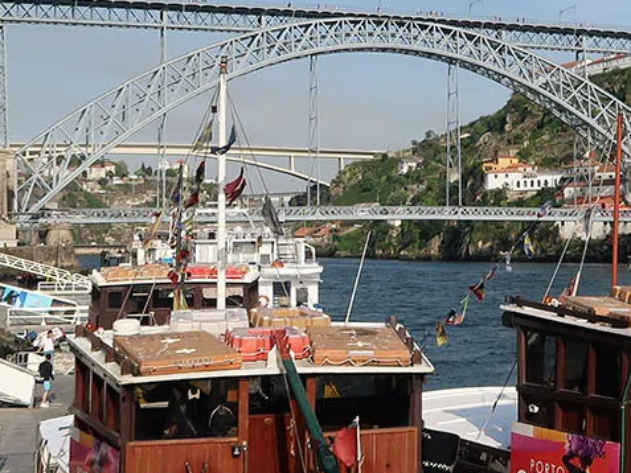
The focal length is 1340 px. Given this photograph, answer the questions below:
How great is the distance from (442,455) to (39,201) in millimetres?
60816

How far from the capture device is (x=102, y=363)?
1020cm

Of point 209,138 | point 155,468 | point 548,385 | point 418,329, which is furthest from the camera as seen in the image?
point 418,329

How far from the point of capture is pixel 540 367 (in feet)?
39.4

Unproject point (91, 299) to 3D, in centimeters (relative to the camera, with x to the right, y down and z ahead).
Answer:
(-314, 87, 2042)

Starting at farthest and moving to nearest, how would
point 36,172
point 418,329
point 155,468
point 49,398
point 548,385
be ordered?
point 36,172 > point 418,329 > point 49,398 > point 548,385 > point 155,468

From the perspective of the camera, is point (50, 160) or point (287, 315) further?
point (50, 160)

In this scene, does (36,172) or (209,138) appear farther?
(36,172)

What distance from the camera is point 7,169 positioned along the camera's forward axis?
74210mm

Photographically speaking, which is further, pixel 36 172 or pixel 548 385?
pixel 36 172

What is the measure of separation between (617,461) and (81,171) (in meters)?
64.3

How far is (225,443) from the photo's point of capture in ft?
30.4

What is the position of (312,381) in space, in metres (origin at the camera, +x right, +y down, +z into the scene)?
(0.00, 0.97, 9.31)

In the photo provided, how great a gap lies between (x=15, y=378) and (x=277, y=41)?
182 ft

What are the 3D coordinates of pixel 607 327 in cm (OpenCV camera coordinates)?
(237, 75, 1079)

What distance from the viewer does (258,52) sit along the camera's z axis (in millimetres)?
75397

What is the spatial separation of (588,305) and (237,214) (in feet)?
127

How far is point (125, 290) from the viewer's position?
20.0m

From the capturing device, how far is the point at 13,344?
3290 cm

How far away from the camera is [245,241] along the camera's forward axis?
3249cm

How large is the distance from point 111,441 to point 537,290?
52707 mm

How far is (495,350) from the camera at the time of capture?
34.3 meters

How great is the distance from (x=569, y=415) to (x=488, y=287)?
5494 centimetres
